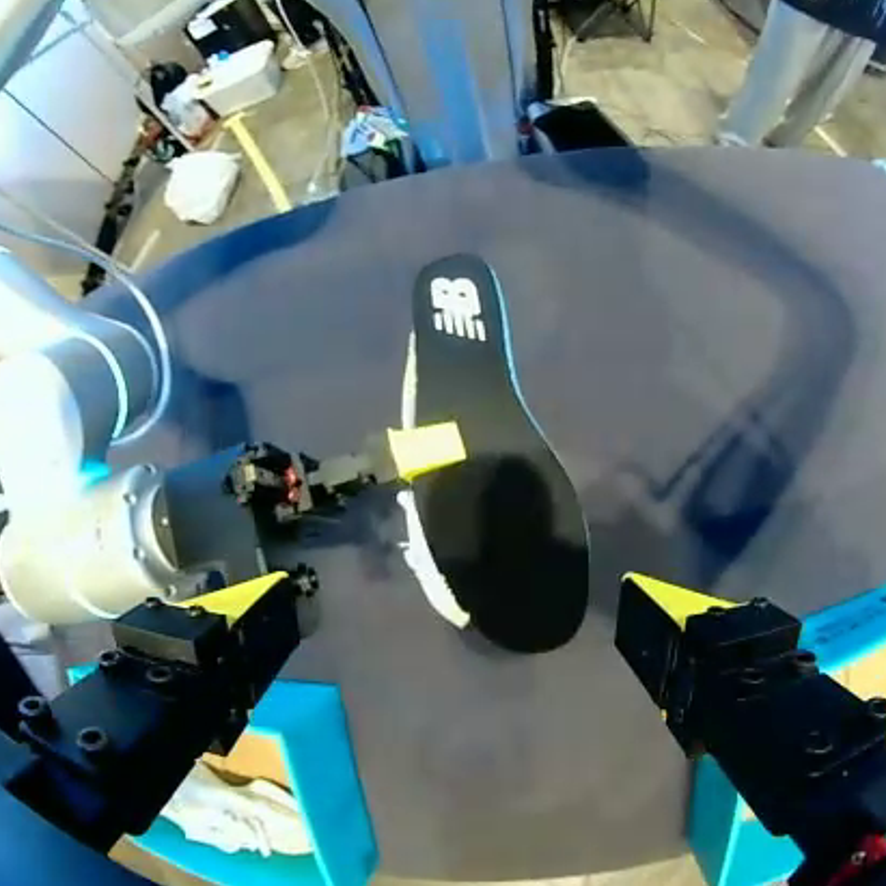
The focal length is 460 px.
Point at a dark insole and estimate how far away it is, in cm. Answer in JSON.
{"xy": [501, 518], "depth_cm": 24.0}
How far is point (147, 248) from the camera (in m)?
1.716
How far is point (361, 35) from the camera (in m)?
0.594
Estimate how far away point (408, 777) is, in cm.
40.8
